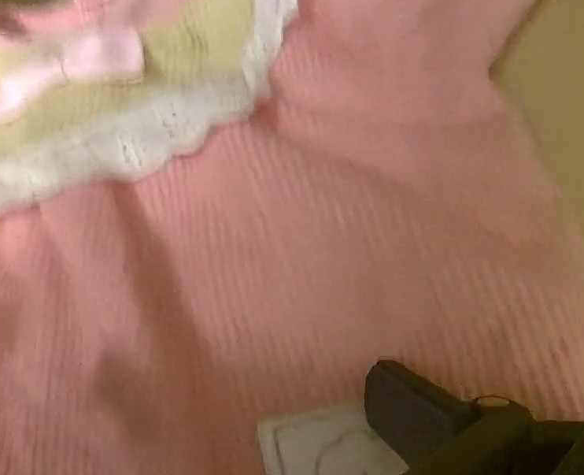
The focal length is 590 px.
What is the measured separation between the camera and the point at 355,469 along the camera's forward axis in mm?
141

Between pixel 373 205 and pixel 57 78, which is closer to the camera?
pixel 373 205

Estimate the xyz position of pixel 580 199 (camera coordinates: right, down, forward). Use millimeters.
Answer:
(97, -12, 177)

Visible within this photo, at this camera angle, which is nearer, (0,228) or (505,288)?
(505,288)

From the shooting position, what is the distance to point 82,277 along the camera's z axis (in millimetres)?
184

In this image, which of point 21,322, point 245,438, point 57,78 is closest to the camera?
point 245,438

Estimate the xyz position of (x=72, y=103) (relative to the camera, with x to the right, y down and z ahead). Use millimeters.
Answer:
(-95, -59, 238)

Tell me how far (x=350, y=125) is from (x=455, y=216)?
55 millimetres

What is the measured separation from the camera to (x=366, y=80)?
0.21 m

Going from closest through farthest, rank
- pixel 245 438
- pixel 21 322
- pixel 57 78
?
pixel 245 438, pixel 21 322, pixel 57 78

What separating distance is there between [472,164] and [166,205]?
103 millimetres

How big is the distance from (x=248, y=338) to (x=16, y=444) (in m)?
0.08

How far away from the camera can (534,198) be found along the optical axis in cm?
16.6

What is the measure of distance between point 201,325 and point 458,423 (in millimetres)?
94

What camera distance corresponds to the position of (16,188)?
0.716 ft

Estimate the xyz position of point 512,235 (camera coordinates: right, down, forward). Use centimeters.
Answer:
(6.3, 0.0, 15.8)

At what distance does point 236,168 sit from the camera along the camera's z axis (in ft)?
0.65

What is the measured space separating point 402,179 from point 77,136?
0.436 ft

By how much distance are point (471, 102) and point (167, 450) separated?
0.489 feet

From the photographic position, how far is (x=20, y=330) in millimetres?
182

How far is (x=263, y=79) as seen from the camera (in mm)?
223

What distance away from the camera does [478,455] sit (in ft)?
0.26

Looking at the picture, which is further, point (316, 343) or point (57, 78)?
point (57, 78)
